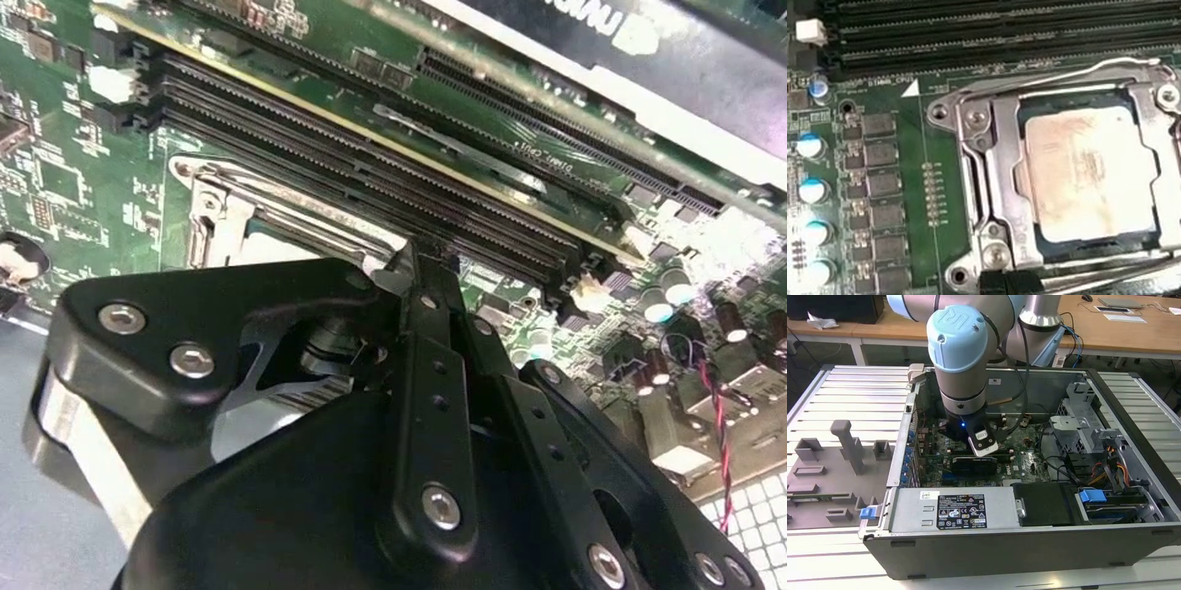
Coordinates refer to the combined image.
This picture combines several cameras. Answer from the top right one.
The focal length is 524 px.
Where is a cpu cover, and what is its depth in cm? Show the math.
Location: (1003, 169)
Endpoints: (1060, 73), (1096, 285)
Size in pixels = sqrt((1096 - 1060)^2 + (285 - 73)^2) = 215 px
Actual size ≈ 7.4 cm
Depth = focal length * actual size / size in pixels = 524 * 7.4 / 215 = 18.0 cm
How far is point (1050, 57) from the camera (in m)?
0.193
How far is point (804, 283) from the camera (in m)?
0.168
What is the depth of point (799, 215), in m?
0.174
